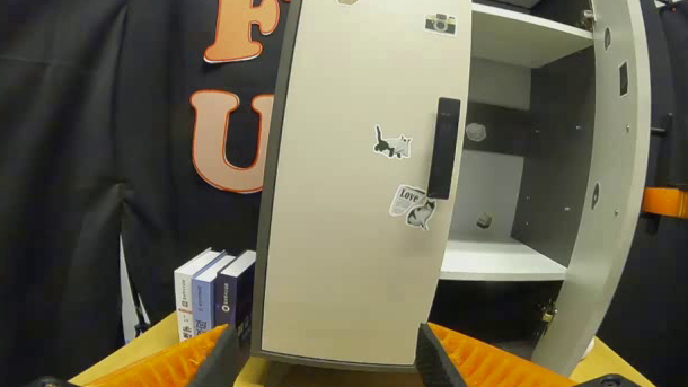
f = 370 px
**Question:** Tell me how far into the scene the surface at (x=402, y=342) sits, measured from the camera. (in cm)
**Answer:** Close to 56.5 cm.

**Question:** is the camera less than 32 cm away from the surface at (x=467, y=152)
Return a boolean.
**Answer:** false

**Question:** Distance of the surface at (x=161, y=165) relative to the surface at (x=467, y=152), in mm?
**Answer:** I'd say 940 mm.

